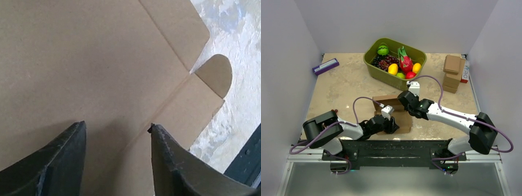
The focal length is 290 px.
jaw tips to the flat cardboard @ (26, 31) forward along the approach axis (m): 0.038
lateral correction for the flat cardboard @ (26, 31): left
